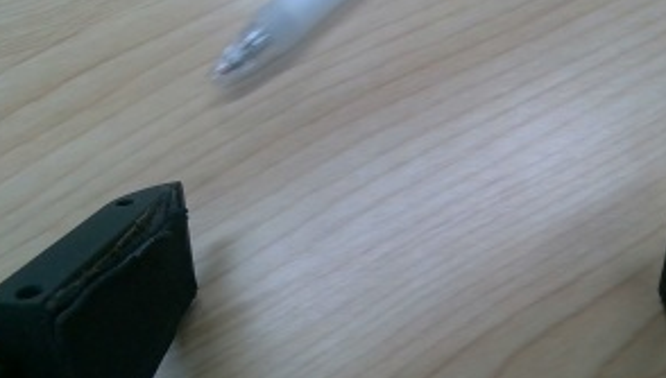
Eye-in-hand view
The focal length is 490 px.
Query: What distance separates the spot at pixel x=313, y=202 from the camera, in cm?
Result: ~10.7 cm
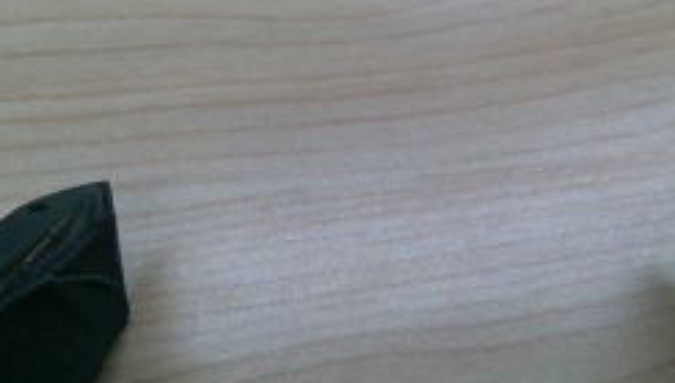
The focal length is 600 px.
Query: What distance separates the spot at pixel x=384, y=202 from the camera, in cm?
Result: ~10.4 cm
